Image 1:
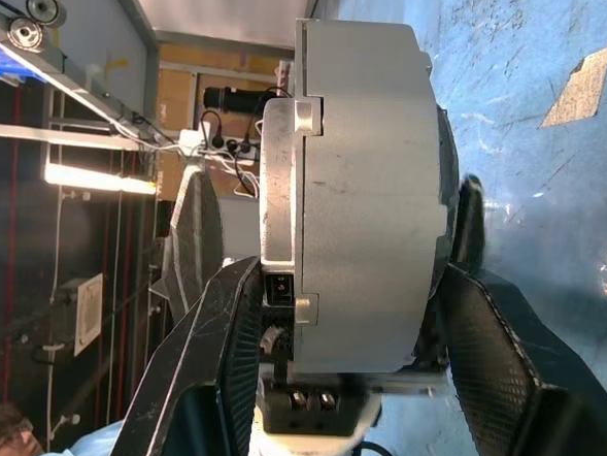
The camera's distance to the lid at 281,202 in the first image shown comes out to 3.6 in.
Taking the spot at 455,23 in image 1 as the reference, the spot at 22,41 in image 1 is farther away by 8.5 in.
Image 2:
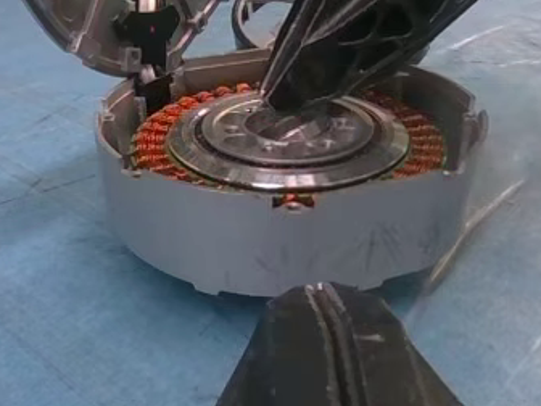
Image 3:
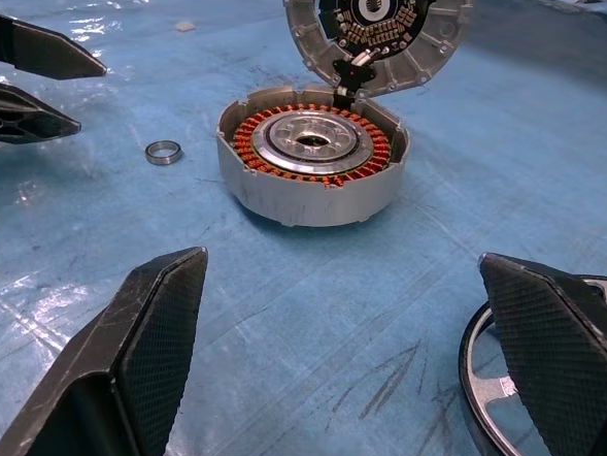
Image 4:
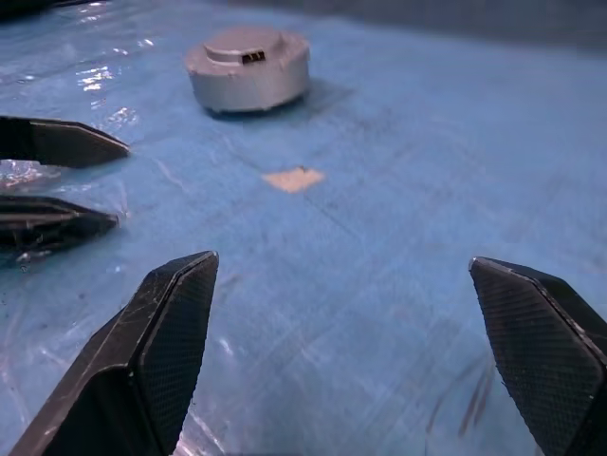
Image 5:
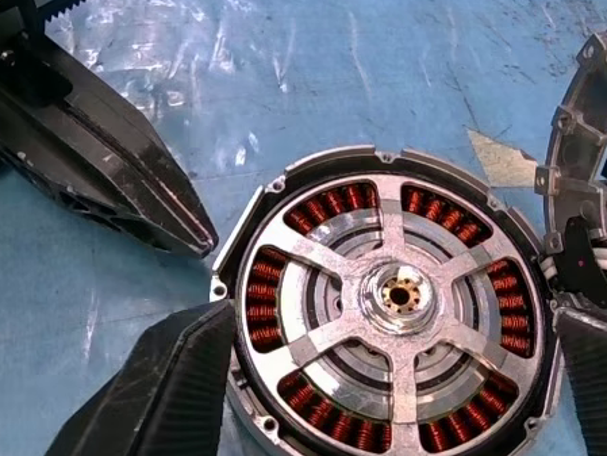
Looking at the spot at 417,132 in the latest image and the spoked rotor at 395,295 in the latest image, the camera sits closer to the spoked rotor at 395,295 in the latest image.
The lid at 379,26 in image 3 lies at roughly 8.2 in from the camera.
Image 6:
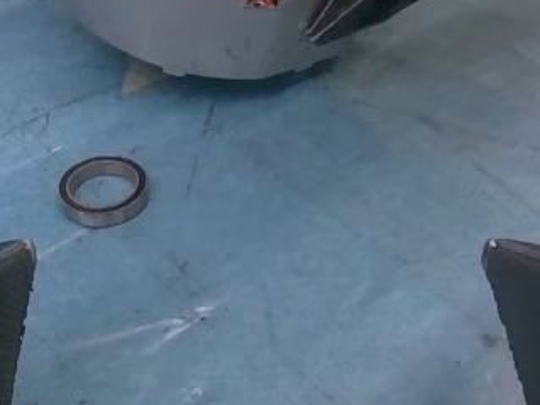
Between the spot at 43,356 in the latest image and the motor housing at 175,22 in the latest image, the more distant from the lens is the motor housing at 175,22 in the latest image.
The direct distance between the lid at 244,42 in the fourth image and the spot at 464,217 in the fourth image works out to 7.8 in.
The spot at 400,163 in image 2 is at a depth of 5.8 in.
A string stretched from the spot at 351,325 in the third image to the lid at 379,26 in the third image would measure 6.0 in.
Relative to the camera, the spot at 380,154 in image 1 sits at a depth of 3.1 in.
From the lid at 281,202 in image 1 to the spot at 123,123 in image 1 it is 36.8 in.
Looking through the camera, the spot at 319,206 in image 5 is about 6.0 in away.
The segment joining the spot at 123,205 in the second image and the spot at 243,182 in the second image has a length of 1.0 in.
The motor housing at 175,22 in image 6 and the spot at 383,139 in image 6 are 2.3 in apart.
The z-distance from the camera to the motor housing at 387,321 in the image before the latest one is 5.4 in.
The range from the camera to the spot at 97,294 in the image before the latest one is 6.3 in.
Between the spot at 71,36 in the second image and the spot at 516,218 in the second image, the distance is 4.9 in.
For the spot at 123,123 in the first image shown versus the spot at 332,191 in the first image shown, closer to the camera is the spot at 332,191 in the first image shown.
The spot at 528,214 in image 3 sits 8.3 in from the camera.
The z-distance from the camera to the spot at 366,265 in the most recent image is 5.4 in.
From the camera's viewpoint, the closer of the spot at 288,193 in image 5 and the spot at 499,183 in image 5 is the spot at 288,193 in image 5.
